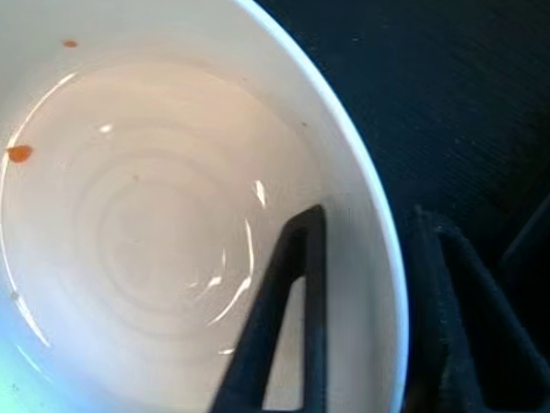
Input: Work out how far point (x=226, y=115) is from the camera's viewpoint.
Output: 5.3 inches
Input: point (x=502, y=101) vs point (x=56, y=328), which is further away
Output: point (x=56, y=328)
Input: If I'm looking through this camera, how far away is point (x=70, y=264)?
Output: 5.9 inches
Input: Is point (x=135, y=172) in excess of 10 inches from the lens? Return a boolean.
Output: false
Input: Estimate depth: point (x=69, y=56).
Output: 5.2 inches
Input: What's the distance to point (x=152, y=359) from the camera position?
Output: 6.0 inches
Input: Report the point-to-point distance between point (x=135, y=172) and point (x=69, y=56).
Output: 1.1 inches
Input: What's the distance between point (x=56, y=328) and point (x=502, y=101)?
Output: 4.7 inches
